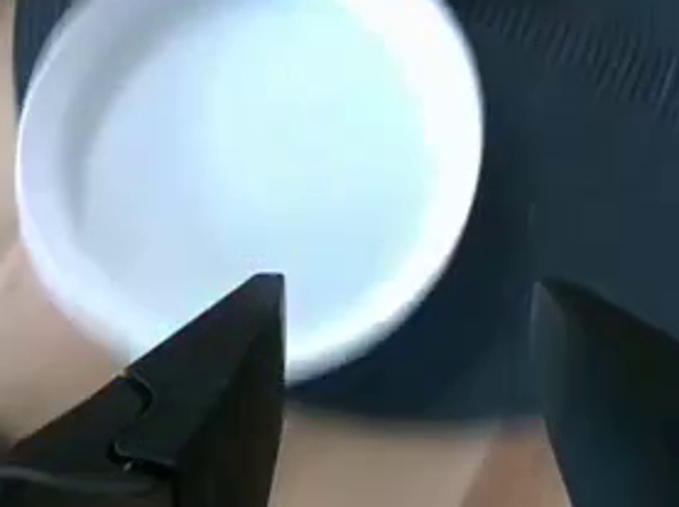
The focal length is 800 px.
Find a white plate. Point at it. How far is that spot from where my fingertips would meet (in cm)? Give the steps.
Where the fingertips would meet: at (424, 321), depth ≈ 11.0 cm
White plate: at (248, 135), depth ≈ 35.0 cm
Ahead = object depth - fingertip depth = 35.0 - 11.0 = 24.0 cm
Right of the fingertips ≈ -5.5 cm
Down from the fingertips ≈ -4.0 cm
Straight-line distance = √(ahead² + right² + down²) = √(24.0² + (-5.5)² + (-4.0)²) = 24.9 cm
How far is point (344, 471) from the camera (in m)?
0.315
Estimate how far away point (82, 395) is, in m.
0.332
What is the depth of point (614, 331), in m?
0.087
